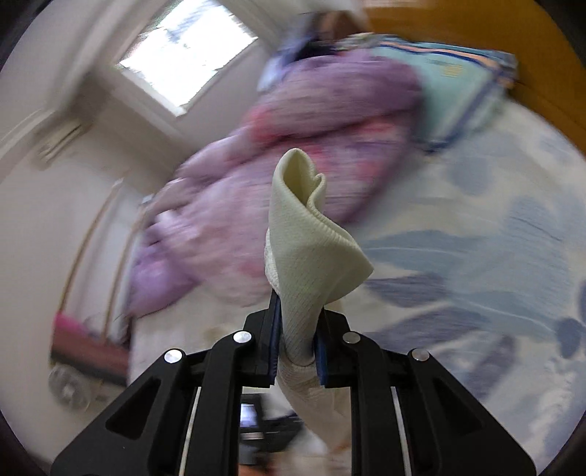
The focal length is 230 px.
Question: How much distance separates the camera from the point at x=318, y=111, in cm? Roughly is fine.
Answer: 40 cm

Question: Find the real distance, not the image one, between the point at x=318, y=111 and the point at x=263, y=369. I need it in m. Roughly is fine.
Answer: 0.45 m

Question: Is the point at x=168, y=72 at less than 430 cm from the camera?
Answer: yes

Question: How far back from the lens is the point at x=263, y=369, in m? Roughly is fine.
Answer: 0.07 m

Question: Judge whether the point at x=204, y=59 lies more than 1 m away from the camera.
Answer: yes

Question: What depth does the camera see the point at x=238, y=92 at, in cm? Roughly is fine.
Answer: 232 cm

